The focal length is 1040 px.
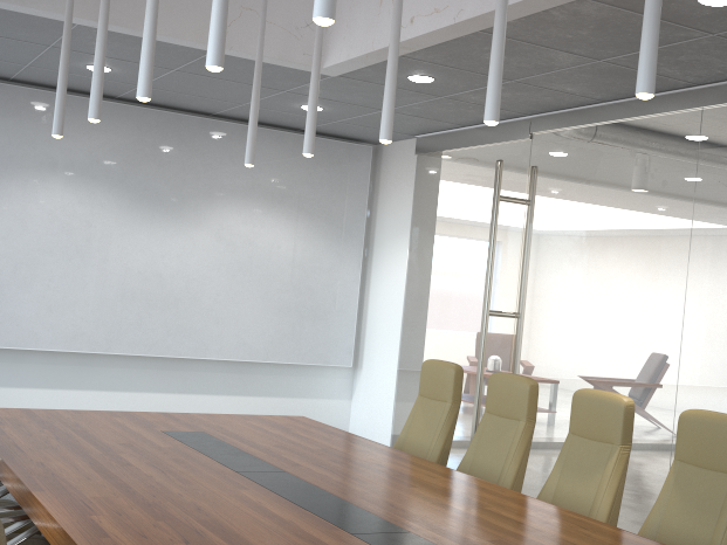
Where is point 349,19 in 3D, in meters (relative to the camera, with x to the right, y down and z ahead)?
(-0.10, -1.86, 7.64)

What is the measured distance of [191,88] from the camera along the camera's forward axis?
9418mm

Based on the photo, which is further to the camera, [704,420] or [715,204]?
[715,204]

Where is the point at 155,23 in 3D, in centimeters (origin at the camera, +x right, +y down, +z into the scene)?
(-99, -119, 500)

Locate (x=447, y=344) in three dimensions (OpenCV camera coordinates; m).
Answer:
(0.82, 0.70, 10.05)

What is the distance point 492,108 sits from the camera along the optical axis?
4.71 m

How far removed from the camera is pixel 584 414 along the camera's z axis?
5519 mm

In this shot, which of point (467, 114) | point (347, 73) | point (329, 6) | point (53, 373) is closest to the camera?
point (329, 6)

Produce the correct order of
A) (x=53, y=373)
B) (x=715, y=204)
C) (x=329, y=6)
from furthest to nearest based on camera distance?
(x=53, y=373), (x=715, y=204), (x=329, y=6)

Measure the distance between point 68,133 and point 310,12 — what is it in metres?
3.29

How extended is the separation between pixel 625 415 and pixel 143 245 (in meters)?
6.30

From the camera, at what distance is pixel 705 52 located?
6460 millimetres

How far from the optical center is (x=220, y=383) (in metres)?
11.0

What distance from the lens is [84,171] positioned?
33.2 ft

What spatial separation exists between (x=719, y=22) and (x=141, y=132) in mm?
6197

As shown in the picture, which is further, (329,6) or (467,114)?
(467,114)

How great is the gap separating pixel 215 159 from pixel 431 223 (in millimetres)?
2315

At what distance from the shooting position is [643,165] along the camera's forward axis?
787 centimetres

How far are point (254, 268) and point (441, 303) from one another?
209cm

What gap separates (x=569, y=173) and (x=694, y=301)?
1.82m

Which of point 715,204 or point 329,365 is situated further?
point 329,365

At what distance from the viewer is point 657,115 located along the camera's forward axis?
7786mm

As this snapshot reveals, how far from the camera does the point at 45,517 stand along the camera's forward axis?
3.87 m
